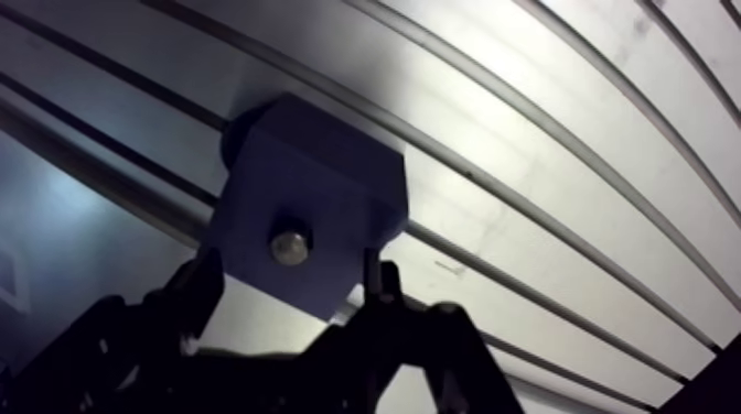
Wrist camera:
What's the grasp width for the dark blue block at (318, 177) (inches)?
Roughly 2.9 in.
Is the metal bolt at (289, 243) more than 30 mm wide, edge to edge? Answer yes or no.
No
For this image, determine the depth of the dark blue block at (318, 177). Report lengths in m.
Looks like 0.170 m.
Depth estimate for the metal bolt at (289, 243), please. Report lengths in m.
0.174 m from the camera.
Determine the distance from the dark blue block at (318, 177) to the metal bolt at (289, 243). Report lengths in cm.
Estimated: 3.0 cm.
